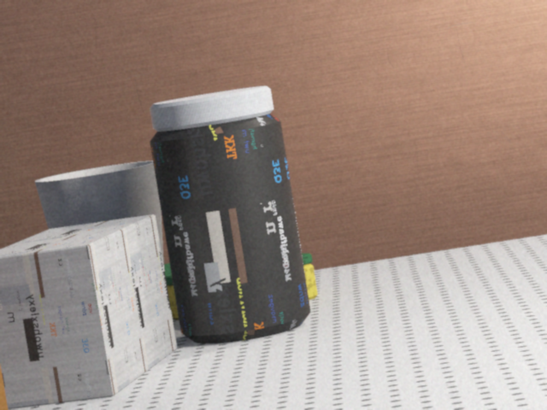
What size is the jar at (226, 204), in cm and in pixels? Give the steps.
Actual size ≈ 13.4 cm
Endpoints: (209, 94), (248, 339)
Size in pixels = √((248 - 209)² + (339 - 94)²) = 248 px
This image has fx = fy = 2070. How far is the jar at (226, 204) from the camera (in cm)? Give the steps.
Depth = focal length × actual size / size in pixels = 2070 × 13.4 / 248 = 111.8 cm
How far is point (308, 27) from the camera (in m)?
1.667
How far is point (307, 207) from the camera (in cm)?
168.0
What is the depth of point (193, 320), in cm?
112.9
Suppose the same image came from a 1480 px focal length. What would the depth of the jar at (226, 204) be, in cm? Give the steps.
Depth = focal length × actual size / size in pixels = 1480 × 13.4 / 248 = 80.0 cm
